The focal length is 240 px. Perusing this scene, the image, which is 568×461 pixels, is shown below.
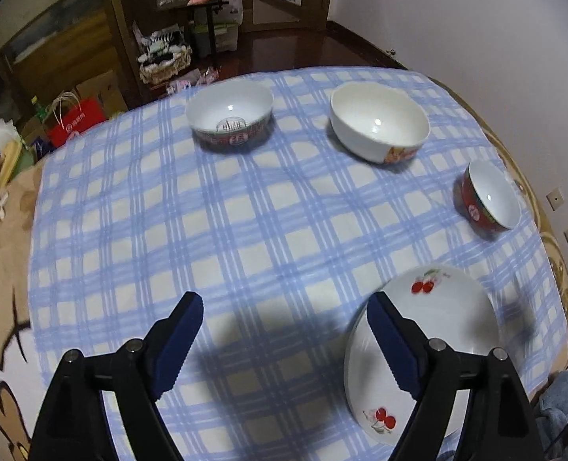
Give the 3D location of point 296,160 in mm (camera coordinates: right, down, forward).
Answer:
(15, -86, 290)

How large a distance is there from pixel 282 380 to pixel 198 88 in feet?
1.437

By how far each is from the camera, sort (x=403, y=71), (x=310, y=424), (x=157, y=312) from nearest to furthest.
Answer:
(x=310, y=424)
(x=157, y=312)
(x=403, y=71)

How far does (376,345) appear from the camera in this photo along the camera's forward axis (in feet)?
0.665

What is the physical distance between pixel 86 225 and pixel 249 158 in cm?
23.7

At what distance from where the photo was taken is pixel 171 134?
0.303m

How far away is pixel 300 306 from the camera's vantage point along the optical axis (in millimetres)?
222

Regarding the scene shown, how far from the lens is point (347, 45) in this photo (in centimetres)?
149.1

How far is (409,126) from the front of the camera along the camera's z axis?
0.939ft

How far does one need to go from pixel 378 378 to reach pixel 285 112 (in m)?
0.357

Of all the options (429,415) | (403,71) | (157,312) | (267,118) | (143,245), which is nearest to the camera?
(429,415)

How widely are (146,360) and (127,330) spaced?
18.9cm

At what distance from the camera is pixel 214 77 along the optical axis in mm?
897

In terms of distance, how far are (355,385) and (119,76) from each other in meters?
1.450

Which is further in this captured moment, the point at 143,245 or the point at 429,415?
the point at 143,245

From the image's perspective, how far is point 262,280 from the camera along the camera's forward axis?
23.1 centimetres

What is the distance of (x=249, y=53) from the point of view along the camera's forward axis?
4.185 ft

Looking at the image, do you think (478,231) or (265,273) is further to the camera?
(478,231)

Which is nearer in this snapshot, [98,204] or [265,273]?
[265,273]

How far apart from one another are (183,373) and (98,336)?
0.361 feet

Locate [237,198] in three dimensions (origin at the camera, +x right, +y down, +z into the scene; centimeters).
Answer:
(-5.1, -3.6, 26.3)

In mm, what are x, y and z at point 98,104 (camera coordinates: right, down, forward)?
(-731, -493, 653)

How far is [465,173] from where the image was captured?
252 millimetres
